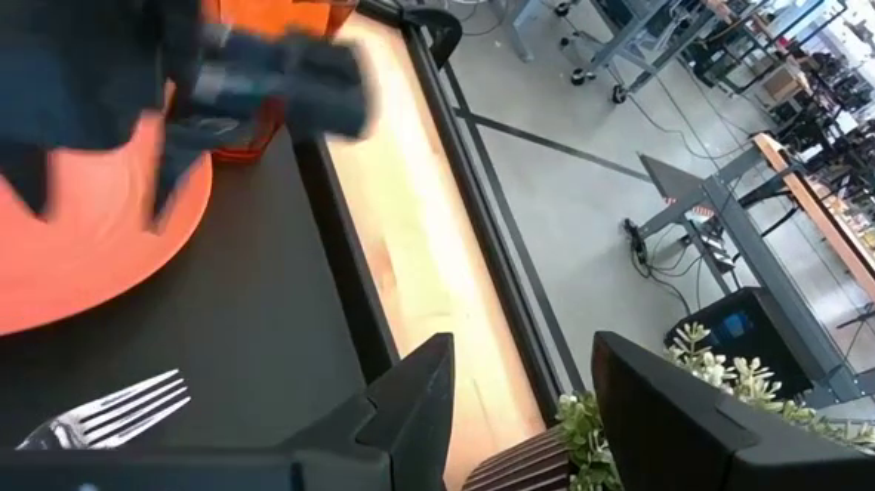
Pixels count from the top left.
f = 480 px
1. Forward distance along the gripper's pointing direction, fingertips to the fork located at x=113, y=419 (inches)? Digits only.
4.0
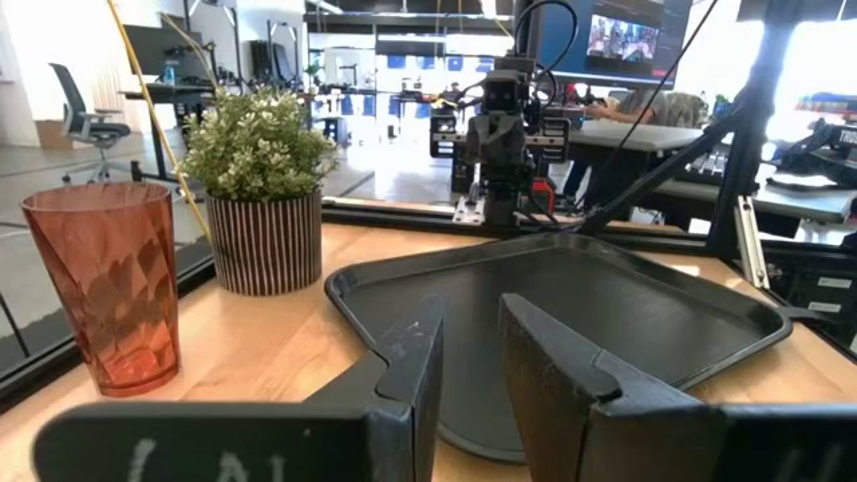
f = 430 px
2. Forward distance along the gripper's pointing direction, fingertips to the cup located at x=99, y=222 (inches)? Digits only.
7.3
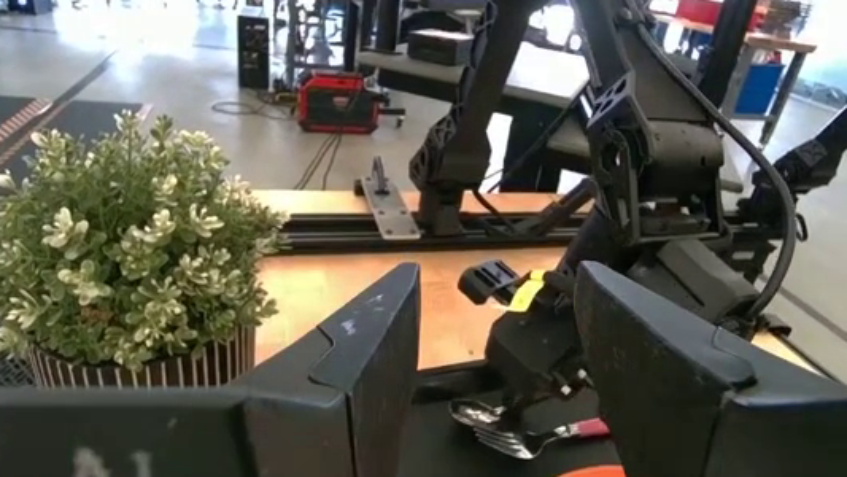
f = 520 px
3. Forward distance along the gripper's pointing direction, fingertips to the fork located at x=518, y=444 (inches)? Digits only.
9.1
